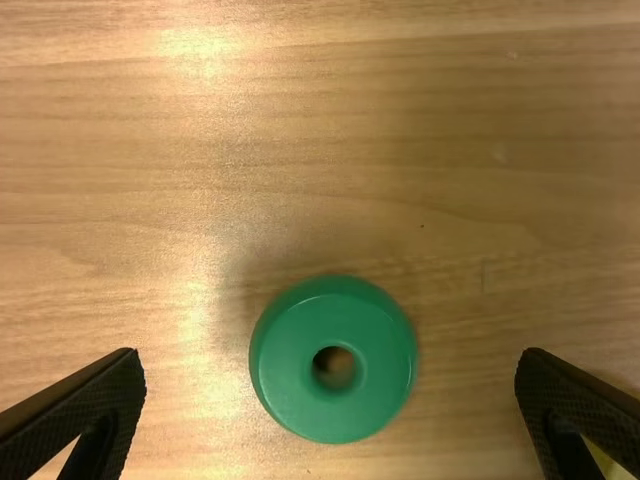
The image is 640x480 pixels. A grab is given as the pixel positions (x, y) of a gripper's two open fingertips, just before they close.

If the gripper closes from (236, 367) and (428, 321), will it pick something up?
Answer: Yes

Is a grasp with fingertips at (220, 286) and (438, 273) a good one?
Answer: No

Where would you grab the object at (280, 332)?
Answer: [[224, 350], [439, 344]]

